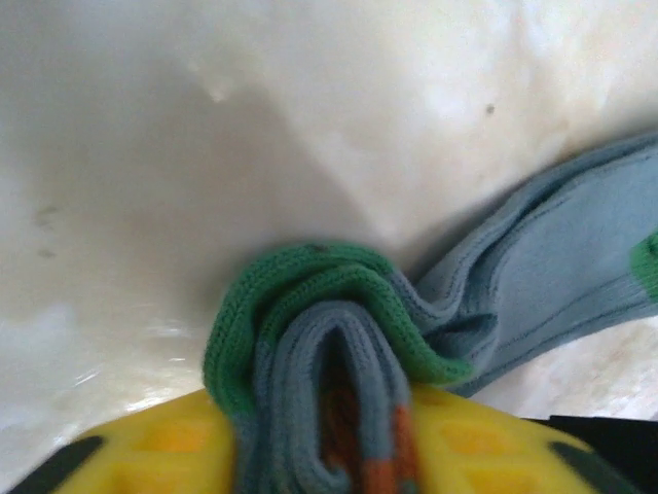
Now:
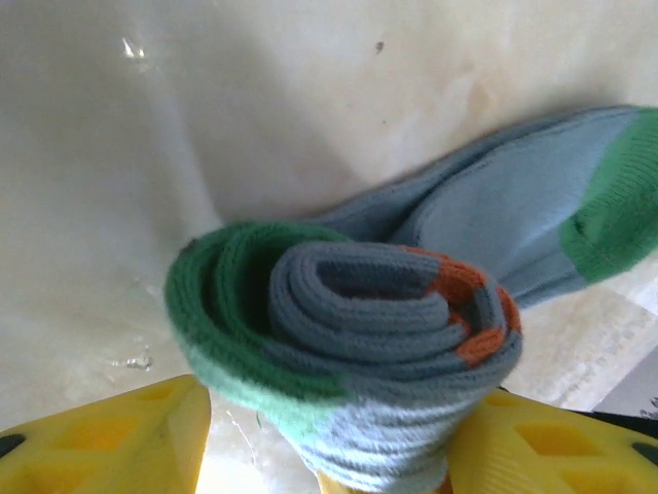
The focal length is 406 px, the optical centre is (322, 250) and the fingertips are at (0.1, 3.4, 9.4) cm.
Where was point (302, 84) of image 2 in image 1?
[419, 144]
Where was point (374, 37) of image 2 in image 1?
[487, 102]
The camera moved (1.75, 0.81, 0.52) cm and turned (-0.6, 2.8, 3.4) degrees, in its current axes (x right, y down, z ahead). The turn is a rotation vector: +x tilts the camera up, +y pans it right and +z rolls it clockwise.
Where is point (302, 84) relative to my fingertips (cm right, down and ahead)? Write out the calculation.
Match in image 1: (419, 144)
Lens distortion: small
With the camera's turn undone = (419, 144) rotated by (0.6, -2.8, -3.4) degrees = (392, 136)
Parallax in x = 392 − 302 = 90 px
Pixels from centre = 392 − 322 = 70 px
Depth = (focal length × move right − pixels from centre × move ahead) / parallax = (406 × 1.75 − 70 × 0.52) / 90 = (710.5 − 36.4) / 90 = 674.1 / 90 = 7.5 cm
Right of the camera = (x − centre x) × depth / focal length = (302 − 322) × 7.5 / 406 = -0.4 cm
Down from the camera = (y − centre y) × depth / focal length = (84 − 250) × 7.5 / 406 = -3.1 cm
From the fingertips = (right, down, depth) − fingertips = (-0.4, -3.1, 7.5) − (0.1, 3.4, 9.4) = (-0.5, -6.5, -1.9) cm
Would the fingertips close on that exact spot? no
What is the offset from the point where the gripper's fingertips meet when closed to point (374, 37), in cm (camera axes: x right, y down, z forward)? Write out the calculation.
Match in image 1: (487, 102)
Lens distortion: small
With the camera's turn undone = (487, 102) rotated by (0.6, -2.8, -3.4) degrees = (456, 91)
Parallax in x = 456 − 374 = 82 px
Pixels from centre = 456 − 322 = 134 px
Depth = (focal length × move right − pixels from centre × move ahead) / parallax = (406 × 1.75 − 134 × 0.52) / 82 = (710.5 − 69.68) / 82 = 640.82 / 82 = 7.8 cm
Right of the camera = (x − centre x) × depth / focal length = (374 − 322) × 7.8 / 406 = 1.0 cm
Down from the camera = (y − centre y) × depth / focal length = (37 − 250) × 7.8 / 406 = -4.1 cm
From the fingertips = (right, down, depth) − fingertips = (1.0, -4.1, 7.8) − (0.1, 3.4, 9.4) = (0.9, -7.5, -1.6) cm
Would the fingertips close on that exact spot? no
